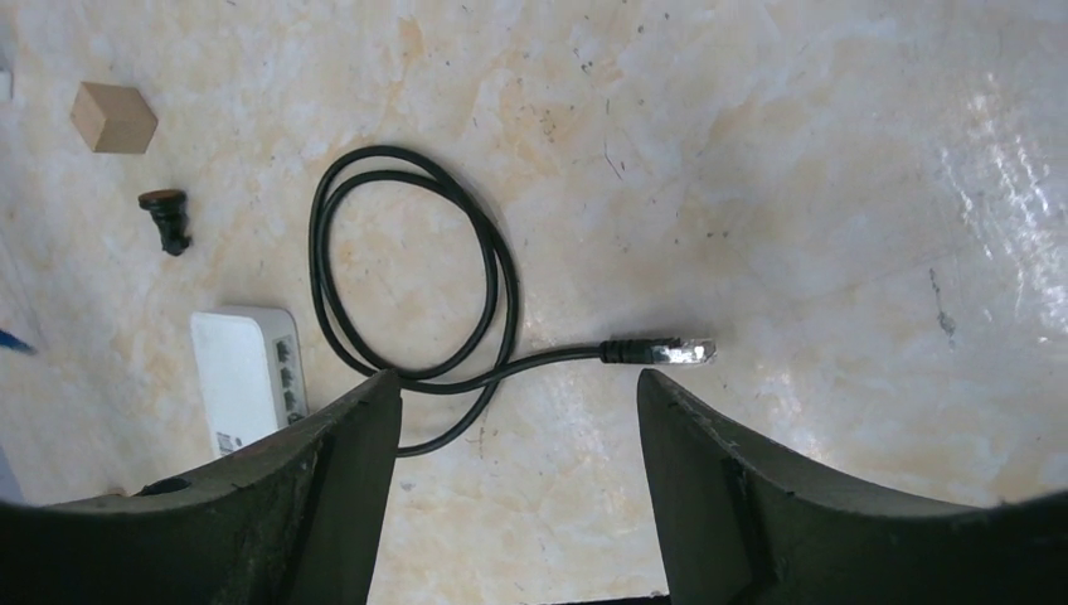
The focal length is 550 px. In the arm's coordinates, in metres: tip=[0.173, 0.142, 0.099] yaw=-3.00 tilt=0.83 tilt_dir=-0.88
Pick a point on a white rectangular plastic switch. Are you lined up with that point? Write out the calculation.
White rectangular plastic switch: at (246, 349)
Where the gripper would land if it went straight down: (631, 321)
Offset right in the picture ≈ -0.219 m
Offset up in the picture ≈ -0.035 m
Picture right, in the arm's axes = (cos(yaw), sin(yaw)) = (cos(-3.00), sin(-3.00)) = (-0.990, -0.141)
Picture up, in the arm's axes = (-sin(yaw), cos(yaw)) = (0.141, -0.990)
Move = offset right · picture right + offset up · picture up = -0.219 · (-0.990, -0.141) + (-0.035) · (0.141, -0.990) = (0.212, 0.066) m
Goal = tip + move = (0.173, 0.142) + (0.212, 0.066) = (0.385, 0.208) m
Distance to move = √(0.212² + 0.066²) = 0.222 m
Lined up (within 0.02 m)? 0.222 ≥ 0.02, so no
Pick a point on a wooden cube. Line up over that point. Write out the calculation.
Wooden cube: at (112, 119)
Where the gripper would land if it went straight down: (631, 321)
Offset right in the picture ≈ -0.311 m
Offset up in the picture ≈ 0.097 m
Picture right, in the arm's axes = (cos(yaw), sin(yaw)) = (cos(-3.00), sin(-3.00)) = (-0.990, -0.141)
Picture up, in the arm's axes = (-sin(yaw), cos(yaw)) = (0.141, -0.990)
Move = offset right · picture right + offset up · picture up = -0.311 · (-0.990, -0.141) + 0.097 · (0.141, -0.990) = (0.322, -0.052) m
Goal = tip + move = (0.173, 0.142) + (0.322, -0.052) = (0.495, 0.090) m
Distance to move = √(0.322² + (-0.052)²) = 0.326 m
Lined up to begin with (within 0.02 m)? 0.326 ≥ 0.02, so no
